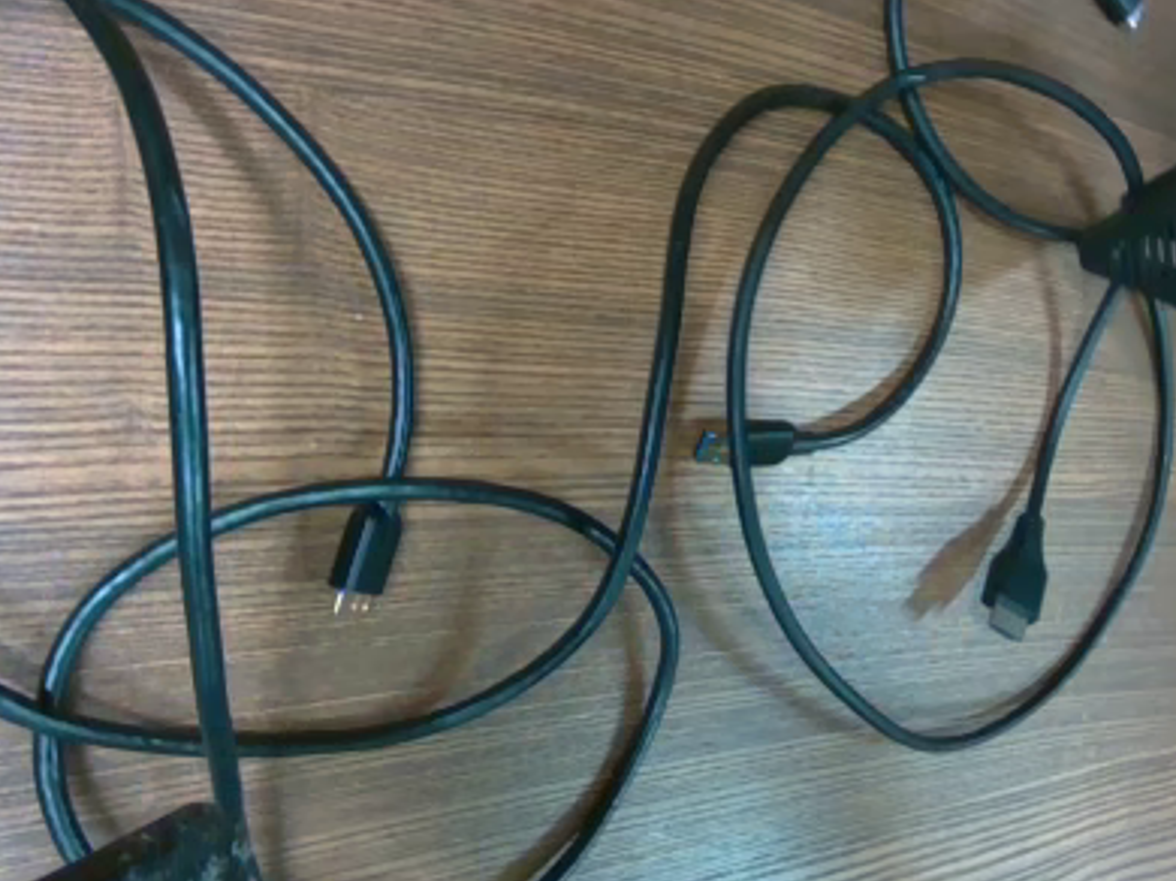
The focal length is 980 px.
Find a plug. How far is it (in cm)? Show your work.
Location: (1017, 574)
Opposite edges: (1004, 634), (1032, 513)
Apparent size = sqrt((1032 - 1004)**2 + (634 - 513)**2) = 124 px
Real size ~ 4.7 cm
Depth = focal length * real size / apparent size = 980 * 4.7 / 124 = 37.1 cm
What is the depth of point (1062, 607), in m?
0.40
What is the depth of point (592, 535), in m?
0.28
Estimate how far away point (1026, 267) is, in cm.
36.5
